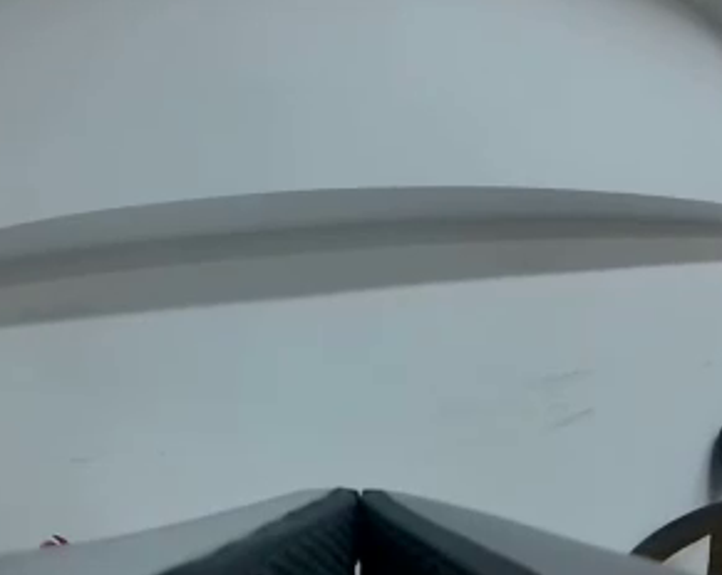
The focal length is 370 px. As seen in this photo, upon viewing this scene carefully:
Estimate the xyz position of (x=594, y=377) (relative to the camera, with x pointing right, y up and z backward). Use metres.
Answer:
(0.607, -0.232, -0.866)

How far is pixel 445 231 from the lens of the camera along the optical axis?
0.901m

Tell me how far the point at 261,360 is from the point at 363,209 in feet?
1.249

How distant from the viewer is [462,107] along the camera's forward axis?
0.829 metres

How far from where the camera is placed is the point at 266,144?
27.53 inches

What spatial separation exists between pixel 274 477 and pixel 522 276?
74.3 cm

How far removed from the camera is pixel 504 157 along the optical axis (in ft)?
2.632

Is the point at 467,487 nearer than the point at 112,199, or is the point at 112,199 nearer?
the point at 112,199

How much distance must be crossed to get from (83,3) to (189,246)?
816mm

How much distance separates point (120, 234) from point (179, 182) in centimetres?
19.0

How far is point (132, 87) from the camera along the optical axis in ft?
2.277

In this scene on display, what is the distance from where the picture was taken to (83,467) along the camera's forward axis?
0.599m

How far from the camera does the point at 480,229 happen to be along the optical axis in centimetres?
92.4

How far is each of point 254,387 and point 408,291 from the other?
0.391 metres

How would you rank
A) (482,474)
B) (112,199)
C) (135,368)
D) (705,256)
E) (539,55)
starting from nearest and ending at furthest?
(112,199), (135,368), (482,474), (539,55), (705,256)

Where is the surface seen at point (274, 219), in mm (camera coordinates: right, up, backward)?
(-181, 143, -765)

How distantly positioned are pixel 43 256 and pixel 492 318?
1.051m

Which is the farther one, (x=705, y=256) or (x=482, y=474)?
(x=705, y=256)

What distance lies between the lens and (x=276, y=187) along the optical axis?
0.672m

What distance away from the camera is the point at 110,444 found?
0.624 m

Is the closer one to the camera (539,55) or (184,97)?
(184,97)

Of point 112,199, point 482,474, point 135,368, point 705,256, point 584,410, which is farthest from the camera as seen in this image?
point 705,256

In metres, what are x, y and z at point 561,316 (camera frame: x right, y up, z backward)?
(0.520, -0.071, -0.899)
